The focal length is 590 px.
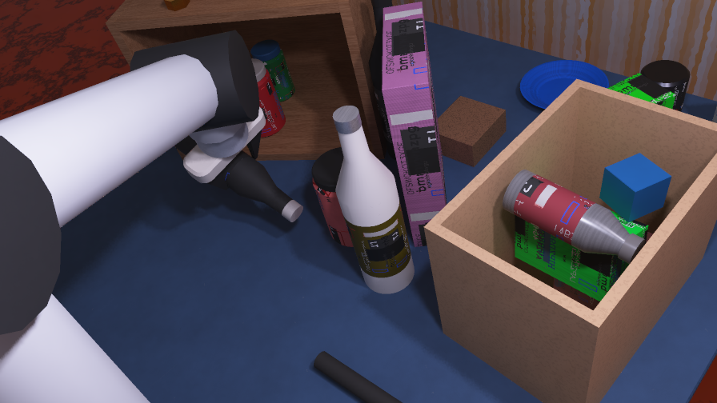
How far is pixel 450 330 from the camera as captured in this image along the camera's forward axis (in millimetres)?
759

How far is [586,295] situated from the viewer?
0.721 m

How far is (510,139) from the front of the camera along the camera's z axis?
1012mm

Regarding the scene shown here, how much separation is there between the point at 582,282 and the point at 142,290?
662 millimetres

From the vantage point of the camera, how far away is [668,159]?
0.706m

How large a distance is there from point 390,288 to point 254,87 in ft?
1.094

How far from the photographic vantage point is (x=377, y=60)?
894 mm

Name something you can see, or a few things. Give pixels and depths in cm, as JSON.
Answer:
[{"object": "box", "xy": [413, 114], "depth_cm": 70.8}, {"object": "bottle", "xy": [570, 217], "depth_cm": 62.4}, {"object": "jar", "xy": [275, 67], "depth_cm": 113.5}, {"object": "block", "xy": [634, 187], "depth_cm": 64.8}]

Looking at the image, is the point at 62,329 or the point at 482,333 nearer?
the point at 62,329

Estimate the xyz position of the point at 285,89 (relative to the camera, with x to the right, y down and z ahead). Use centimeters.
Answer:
(-14.7, -22.5, 117.5)

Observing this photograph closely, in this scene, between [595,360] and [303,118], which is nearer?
[595,360]

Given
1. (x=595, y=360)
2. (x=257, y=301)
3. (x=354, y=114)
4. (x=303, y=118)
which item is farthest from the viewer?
(x=303, y=118)

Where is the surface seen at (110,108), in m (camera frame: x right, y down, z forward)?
(-0.196, -0.074, 0.465)

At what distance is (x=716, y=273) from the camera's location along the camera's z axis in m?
0.764

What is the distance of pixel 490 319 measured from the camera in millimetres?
653

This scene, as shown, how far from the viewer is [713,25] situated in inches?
37.66

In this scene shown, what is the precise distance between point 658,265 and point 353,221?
0.345 m

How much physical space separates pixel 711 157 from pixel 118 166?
0.621m
